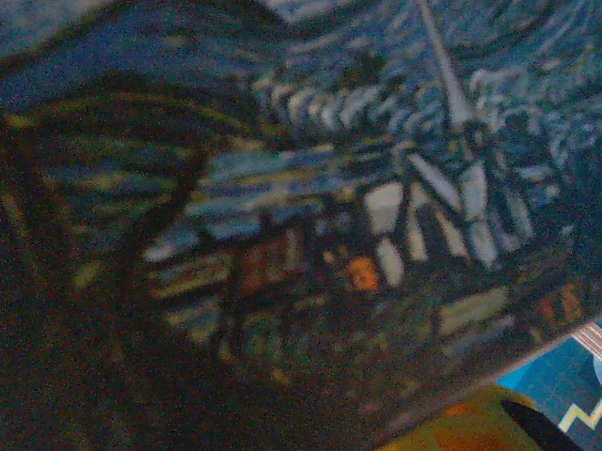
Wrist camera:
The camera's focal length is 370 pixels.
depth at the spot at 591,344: 68.4 cm
